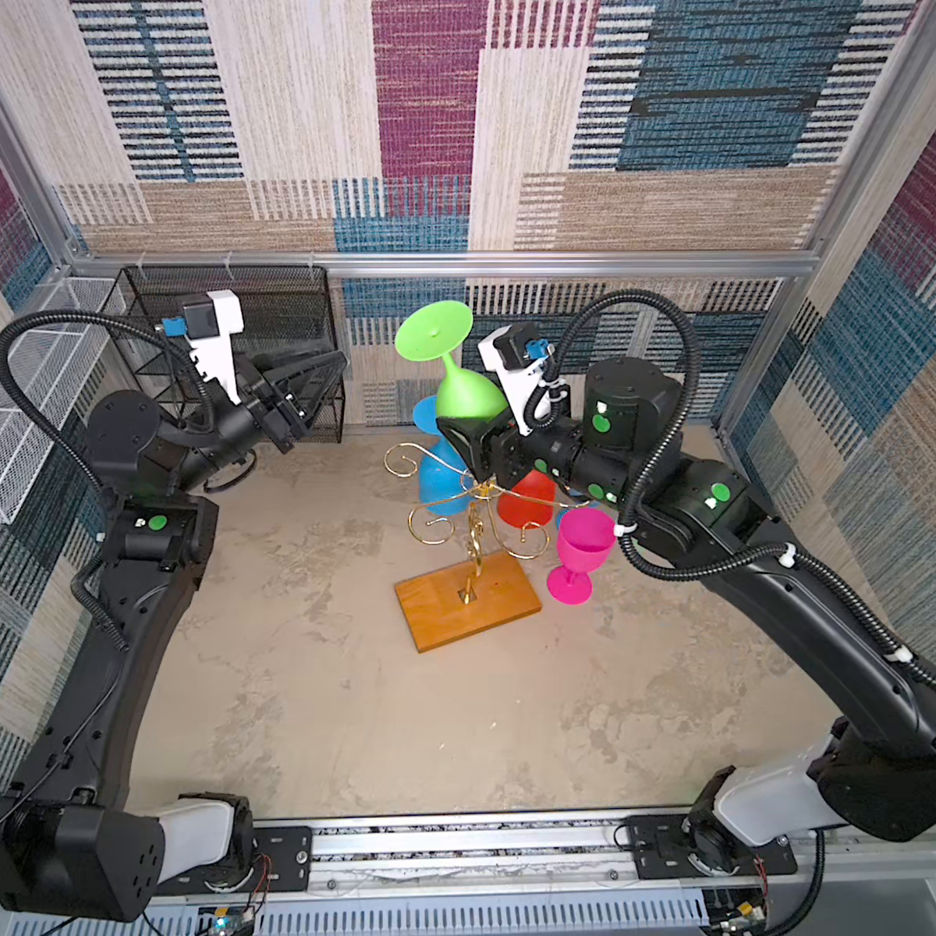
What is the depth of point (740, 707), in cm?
86.6
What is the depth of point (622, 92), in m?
0.785
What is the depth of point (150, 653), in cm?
47.0
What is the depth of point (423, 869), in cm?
74.6
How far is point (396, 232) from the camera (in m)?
0.938
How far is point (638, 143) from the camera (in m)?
0.838
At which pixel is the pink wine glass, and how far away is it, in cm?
(569, 585), 98.5 cm
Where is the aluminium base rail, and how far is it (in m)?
(572, 876), 0.740 m
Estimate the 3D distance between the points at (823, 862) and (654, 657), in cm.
30.3
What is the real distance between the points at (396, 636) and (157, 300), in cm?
70.5
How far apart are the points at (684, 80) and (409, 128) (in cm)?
36.5
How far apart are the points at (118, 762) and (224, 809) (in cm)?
25.8
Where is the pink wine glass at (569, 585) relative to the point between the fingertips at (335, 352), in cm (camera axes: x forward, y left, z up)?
41.2, -32.9, -29.5
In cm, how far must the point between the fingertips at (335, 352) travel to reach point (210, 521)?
19.8
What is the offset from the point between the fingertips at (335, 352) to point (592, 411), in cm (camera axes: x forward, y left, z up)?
-11.8, -21.4, -7.2
